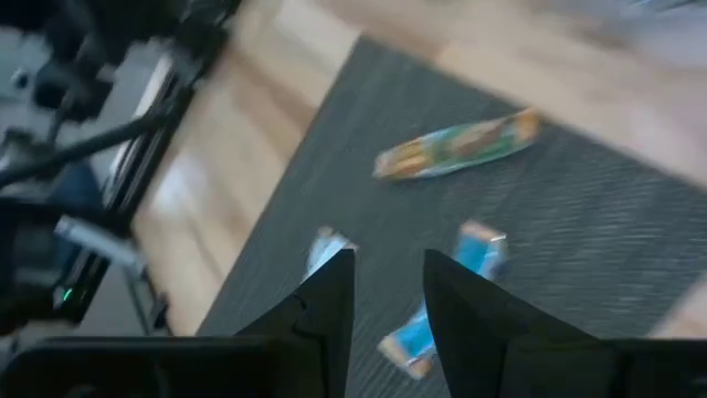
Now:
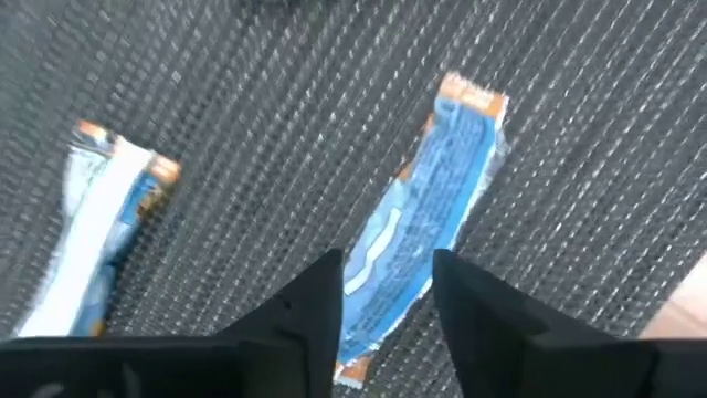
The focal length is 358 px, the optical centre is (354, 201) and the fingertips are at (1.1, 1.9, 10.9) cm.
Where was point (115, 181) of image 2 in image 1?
[330, 252]
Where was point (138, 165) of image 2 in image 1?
[340, 245]
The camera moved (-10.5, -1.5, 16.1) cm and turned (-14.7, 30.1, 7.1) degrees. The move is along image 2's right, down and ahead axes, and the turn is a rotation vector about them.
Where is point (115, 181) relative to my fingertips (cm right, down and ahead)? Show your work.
In image 1: (330, 252)
Lens distortion: small
Without the rotation = (330, 252) rotated by (14.7, -30.1, -7.1) degrees = (115, 175)
Parallax in y = 175 - 181 = -6 px, too small to triangulate
Estimated depth ≈ 15.5 cm
Right of the camera ≈ -10.5 cm
Down from the camera ≈ -0.8 cm
Offset = (right, down, depth) - fingertips = (-10.5, -0.8, 15.5) - (1.1, 1.9, 10.9) = (-11.6, -2.7, 4.6) cm
Is that point where the fingertips would close? no
